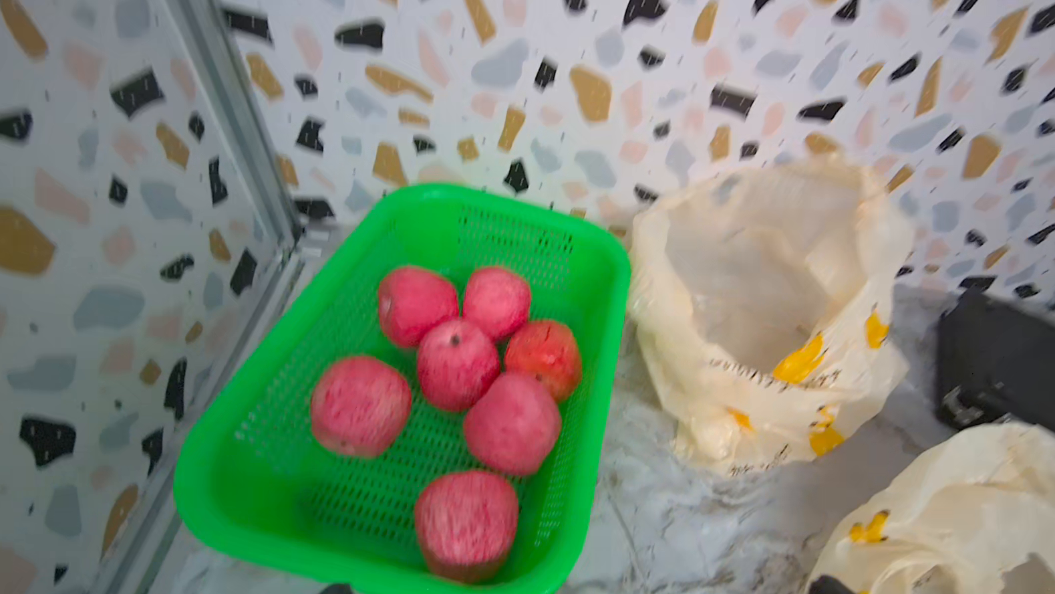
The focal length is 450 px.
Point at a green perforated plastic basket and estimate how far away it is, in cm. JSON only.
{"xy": [227, 473], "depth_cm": 29.3}
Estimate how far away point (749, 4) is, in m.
0.43
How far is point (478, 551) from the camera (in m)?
0.30
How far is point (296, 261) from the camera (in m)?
0.54
